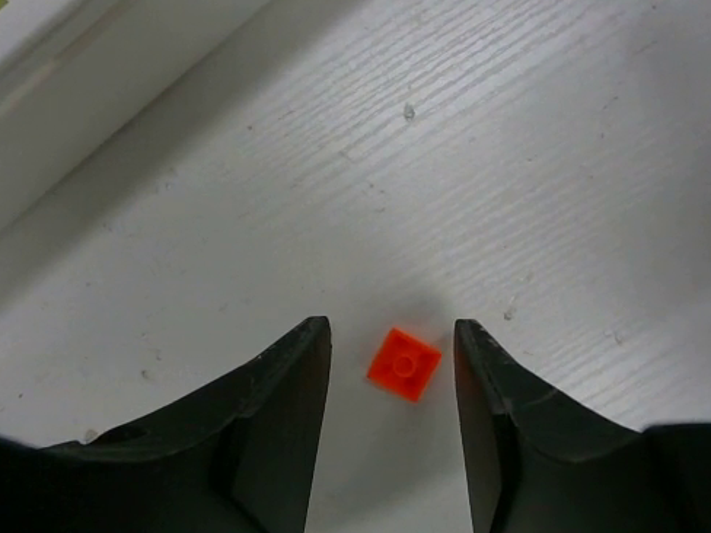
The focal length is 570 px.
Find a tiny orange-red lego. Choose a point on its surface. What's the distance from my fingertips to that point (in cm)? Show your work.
Where the fingertips would meet: at (398, 331), depth: about 14.9 cm
Tiny orange-red lego: at (404, 361), depth: about 16.1 cm
Ahead = object depth - fingertip depth = 16.1 - 14.9 = 1.2 cm
Right of the fingertips: about 0.1 cm
Down from the fingertips: about 1.0 cm
Straight-line distance = sqrt(ahead^2 + right^2 + down^2) = sqrt(1.2^2 + 0.1^2 + 1.0^2) = 1.6 cm
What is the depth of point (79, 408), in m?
0.160
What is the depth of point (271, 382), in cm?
9.8
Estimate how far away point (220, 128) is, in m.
0.159
